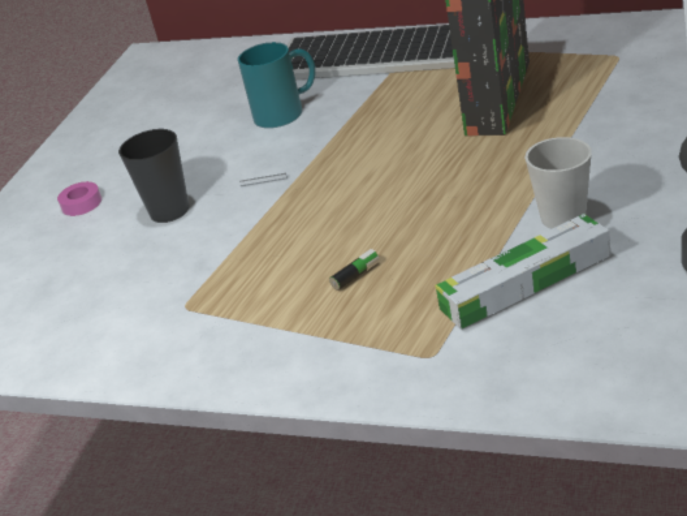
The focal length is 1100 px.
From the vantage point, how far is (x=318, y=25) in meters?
2.005

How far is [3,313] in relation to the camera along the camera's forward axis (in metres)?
1.371

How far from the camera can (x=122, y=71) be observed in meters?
1.910

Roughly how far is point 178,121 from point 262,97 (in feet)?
0.574

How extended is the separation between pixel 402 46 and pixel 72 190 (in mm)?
563

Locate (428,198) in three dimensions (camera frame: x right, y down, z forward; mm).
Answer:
(107, -75, 1402)

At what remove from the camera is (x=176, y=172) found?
4.726 feet

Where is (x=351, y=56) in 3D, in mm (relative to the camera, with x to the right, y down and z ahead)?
(13, -316, 1739)

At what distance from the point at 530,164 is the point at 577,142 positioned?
0.068 m

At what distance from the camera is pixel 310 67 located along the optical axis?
5.407 feet

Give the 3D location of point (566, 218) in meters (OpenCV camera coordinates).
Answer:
(0.256, -0.046, 1.285)

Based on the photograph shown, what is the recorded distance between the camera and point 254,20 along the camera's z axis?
2034 mm

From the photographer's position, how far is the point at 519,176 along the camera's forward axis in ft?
4.608

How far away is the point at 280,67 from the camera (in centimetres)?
158.7

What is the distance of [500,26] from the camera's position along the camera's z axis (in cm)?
144.1
